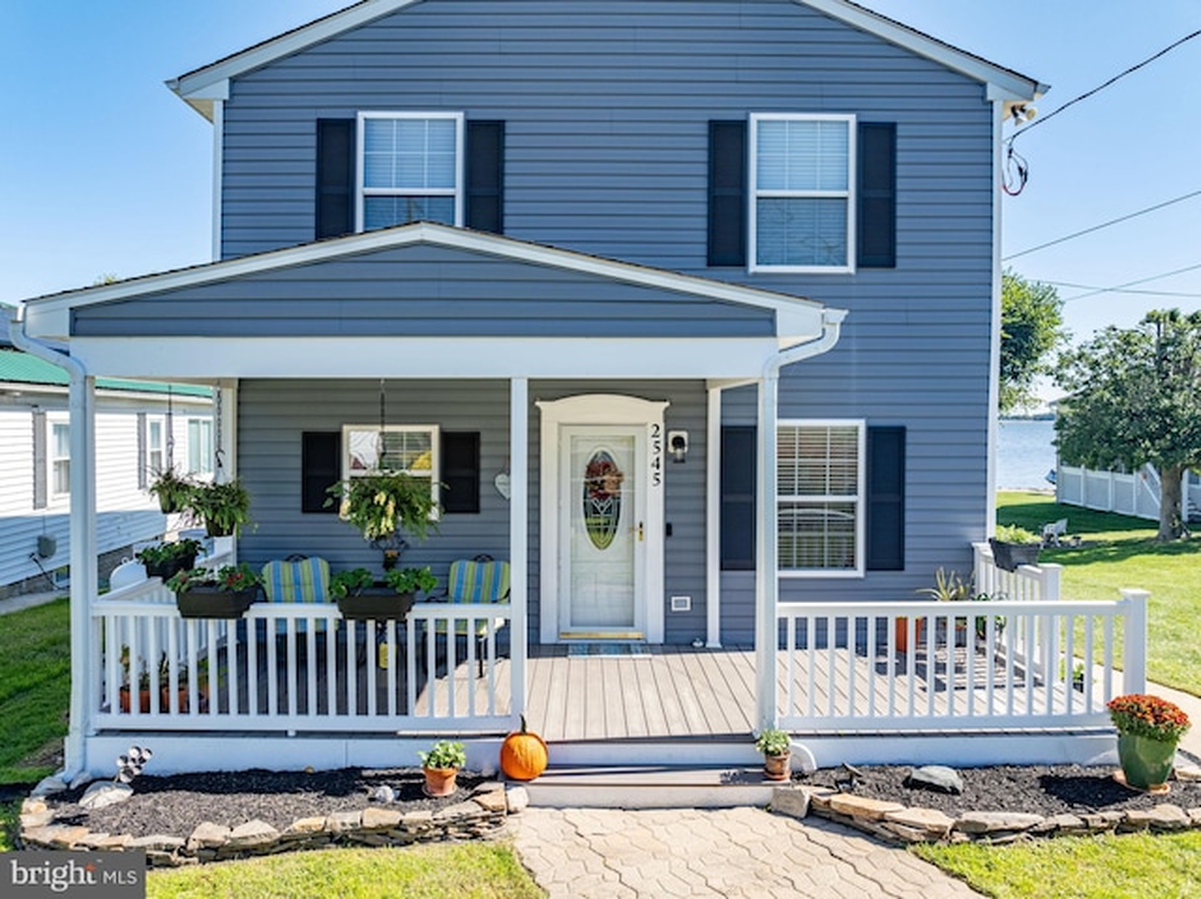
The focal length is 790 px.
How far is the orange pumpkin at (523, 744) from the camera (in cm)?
474.6
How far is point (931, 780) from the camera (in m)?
4.715
